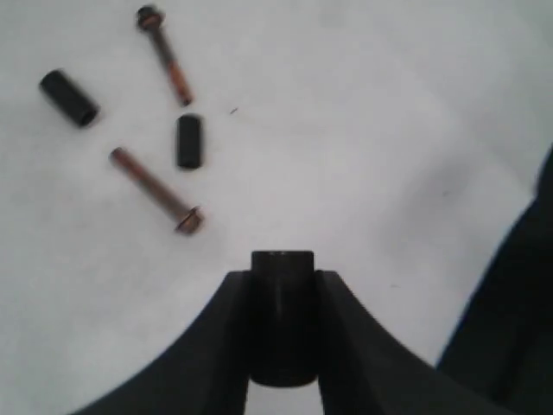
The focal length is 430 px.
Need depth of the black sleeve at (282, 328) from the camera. roughly 10.5 centimetres
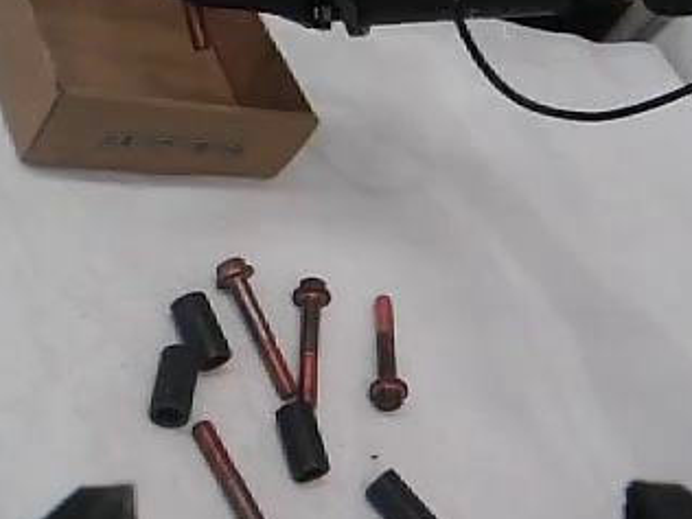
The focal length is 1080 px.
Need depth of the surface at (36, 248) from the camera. roughly 48.7 centimetres
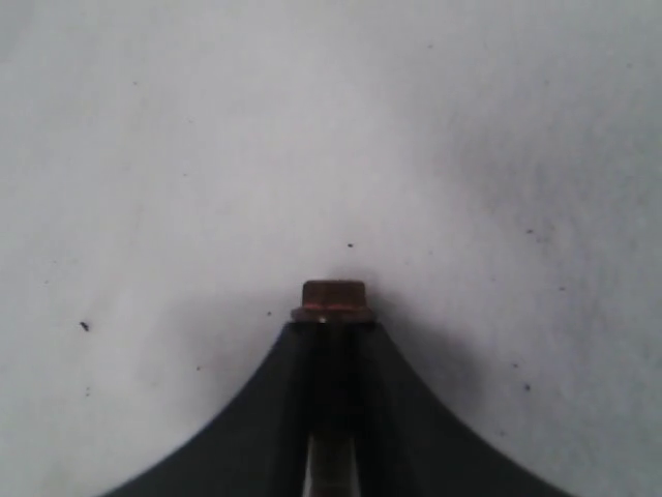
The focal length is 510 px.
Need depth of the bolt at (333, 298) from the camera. roughly 10.7 centimetres
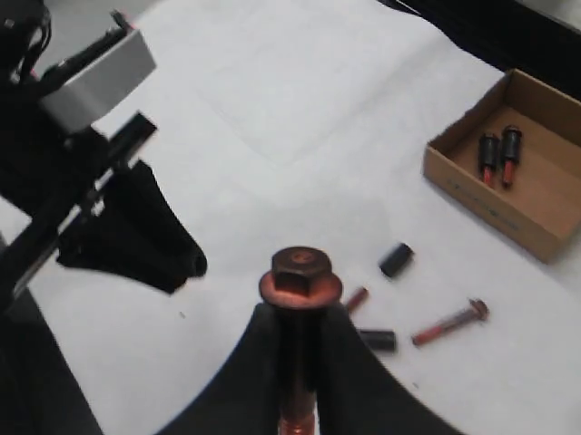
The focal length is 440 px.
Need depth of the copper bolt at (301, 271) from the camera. roughly 10.1 centimetres
